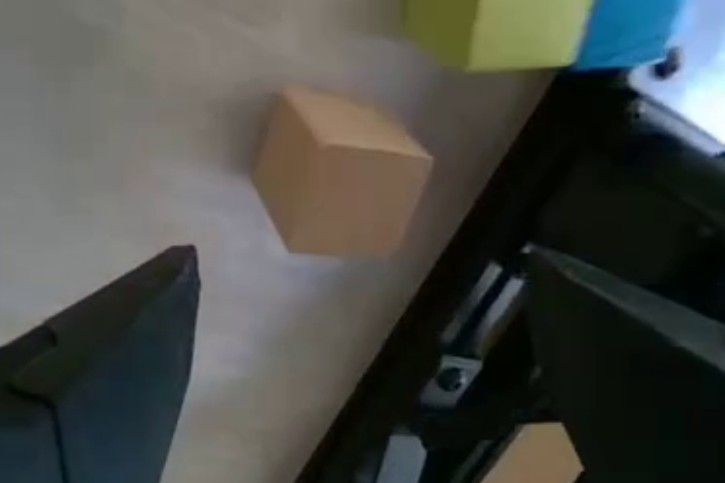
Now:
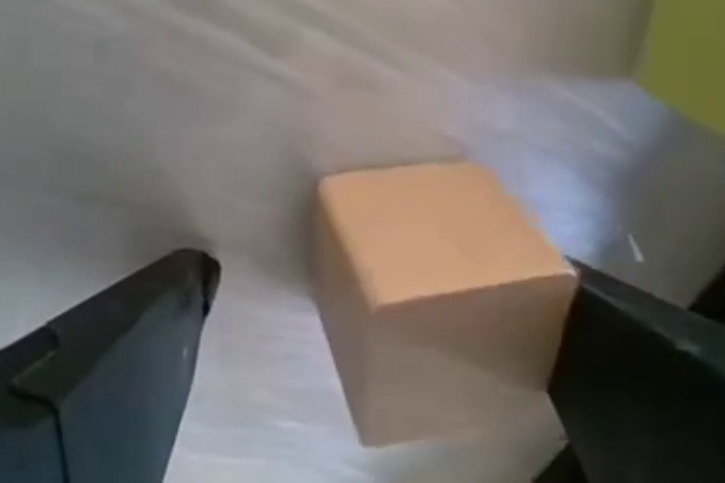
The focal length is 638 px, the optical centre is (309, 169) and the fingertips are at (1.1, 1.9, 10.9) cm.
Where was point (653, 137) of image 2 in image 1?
[426, 86]
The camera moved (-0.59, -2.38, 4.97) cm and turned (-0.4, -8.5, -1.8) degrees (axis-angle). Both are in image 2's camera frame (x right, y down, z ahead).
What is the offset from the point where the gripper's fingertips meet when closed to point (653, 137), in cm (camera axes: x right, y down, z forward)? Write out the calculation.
Same point in image 1: (426, 86)
Lens distortion: small
Corrected for the turn = (426, 86) rotated by (0.4, 8.5, 1.8) degrees = (530, 83)
Disparity in x = 530 - 653 = -123 px
Pixels from centre = 530 - 309 = 221 px
Depth = (focal length * move right - pixels from centre * move ahead) / disparity = (638 * (-0.59) - 221 * 4.97) / (-123) = (-376.42 - 1098.37) / (-123) = -1474.79 / (-123) = 12.0 cm
Right of the camera = (x - centre x) * depth / focal length = (653 - 309) * 12.0 / 638 = 6.5 cm
Down from the camera = (y - centre y) * depth / focal length = (137 - 169) * 12.0 / 638 = -0.6 cm
From the fingertips = (right, down, depth) - fingertips = (6.5, -0.6, 12.0) - (1.1, 1.9, 10.9) = (5.4, -2.5, 1.1) cm
Between the fingers? no
